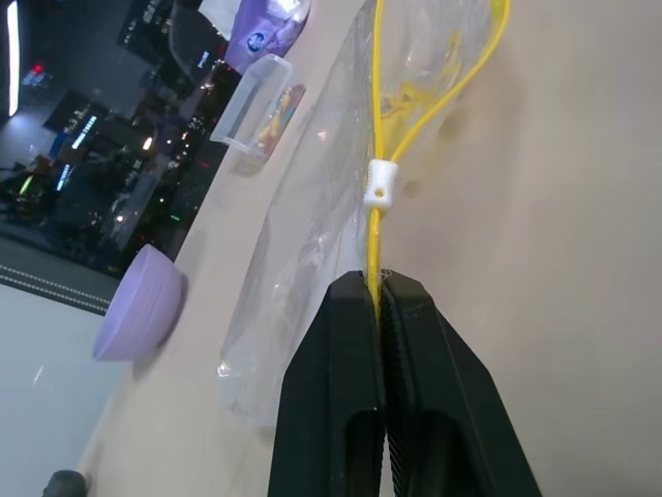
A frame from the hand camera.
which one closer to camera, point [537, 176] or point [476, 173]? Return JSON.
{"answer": "point [537, 176]"}
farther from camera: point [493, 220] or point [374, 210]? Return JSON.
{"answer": "point [493, 220]"}
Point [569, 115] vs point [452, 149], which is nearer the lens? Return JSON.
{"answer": "point [569, 115]"}
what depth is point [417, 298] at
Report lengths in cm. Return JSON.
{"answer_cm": 7.7}
